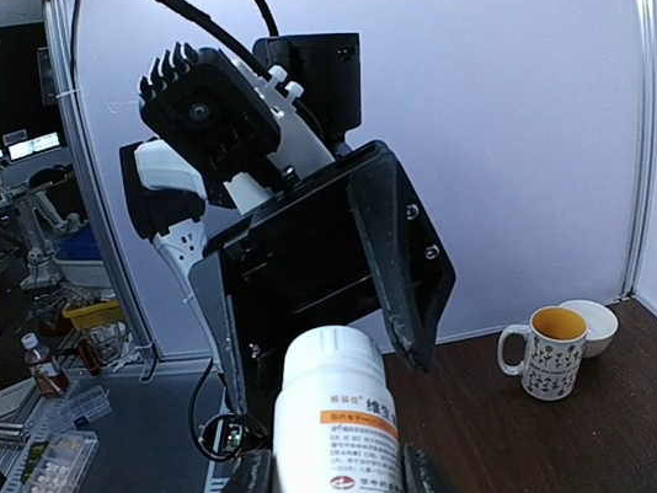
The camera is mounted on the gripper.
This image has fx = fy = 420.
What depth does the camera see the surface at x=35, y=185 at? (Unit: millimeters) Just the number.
675
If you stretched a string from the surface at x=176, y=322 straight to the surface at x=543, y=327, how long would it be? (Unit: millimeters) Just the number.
627
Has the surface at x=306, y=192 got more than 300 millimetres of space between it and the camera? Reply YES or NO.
NO.
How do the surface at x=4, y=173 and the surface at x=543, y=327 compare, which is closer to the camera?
surface at x=543, y=327
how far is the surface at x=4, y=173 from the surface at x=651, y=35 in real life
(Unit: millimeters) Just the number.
4311
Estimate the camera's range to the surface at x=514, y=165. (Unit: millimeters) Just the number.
655
